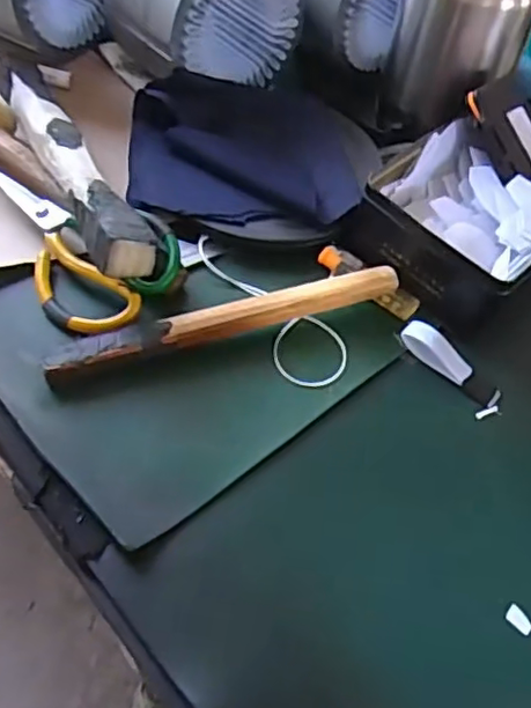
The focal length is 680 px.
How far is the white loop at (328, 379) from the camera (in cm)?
49.1
